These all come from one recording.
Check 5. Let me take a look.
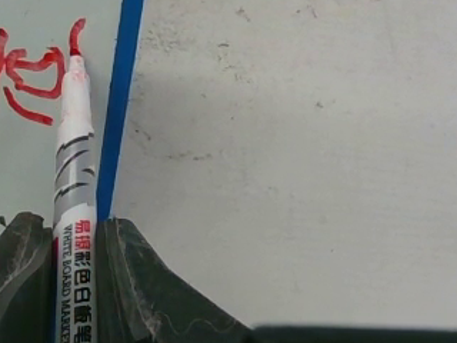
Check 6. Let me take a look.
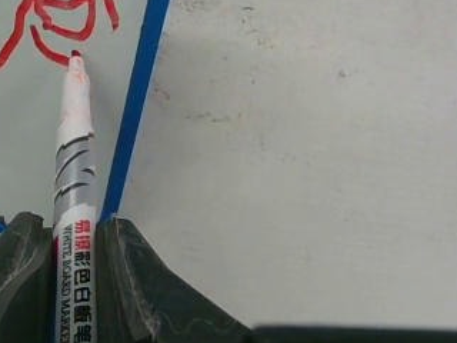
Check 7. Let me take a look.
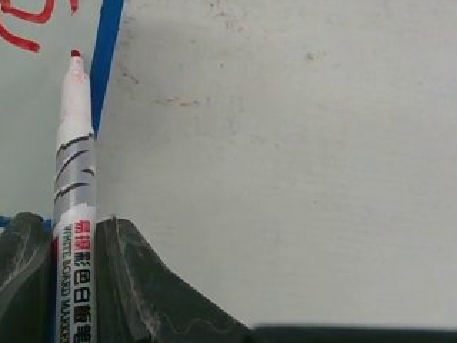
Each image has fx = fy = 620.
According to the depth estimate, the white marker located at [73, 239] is 12.5 cm from the camera.
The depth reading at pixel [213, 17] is 30.0 cm.
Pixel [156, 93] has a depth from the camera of 28.5 cm.
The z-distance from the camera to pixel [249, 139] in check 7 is 29.4 cm.
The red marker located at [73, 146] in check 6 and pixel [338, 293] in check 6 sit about 18.2 cm from each other.
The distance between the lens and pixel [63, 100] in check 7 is 16.2 cm.
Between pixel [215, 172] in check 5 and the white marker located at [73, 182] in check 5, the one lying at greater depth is pixel [215, 172] in check 5.
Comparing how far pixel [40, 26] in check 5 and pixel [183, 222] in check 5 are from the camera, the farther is pixel [183, 222] in check 5.
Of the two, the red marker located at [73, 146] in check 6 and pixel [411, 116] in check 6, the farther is pixel [411, 116] in check 6.
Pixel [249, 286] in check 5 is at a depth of 29.4 cm.
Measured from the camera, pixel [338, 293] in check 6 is 29.8 cm away.
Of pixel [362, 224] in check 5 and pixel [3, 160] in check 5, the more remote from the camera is pixel [362, 224] in check 5.
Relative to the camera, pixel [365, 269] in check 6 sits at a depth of 30.4 cm.
